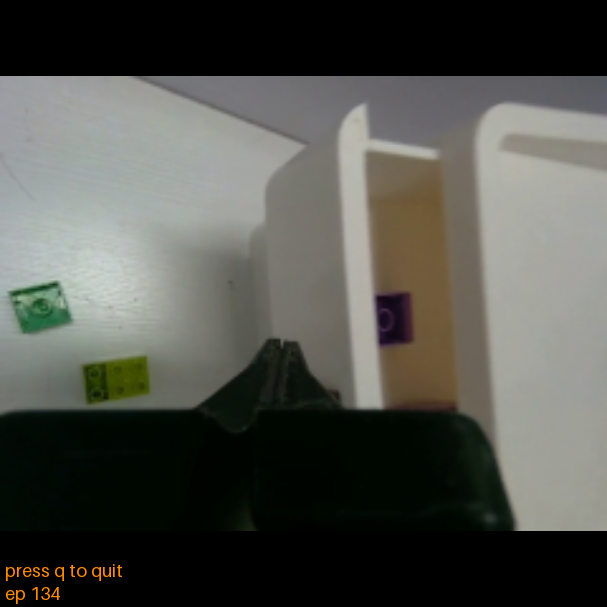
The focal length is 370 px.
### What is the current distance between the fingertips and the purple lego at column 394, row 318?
Around 3.7 in.

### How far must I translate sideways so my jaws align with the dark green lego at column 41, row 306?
7.6 in to the left.

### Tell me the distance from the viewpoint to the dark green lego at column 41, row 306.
Around 11.3 in.

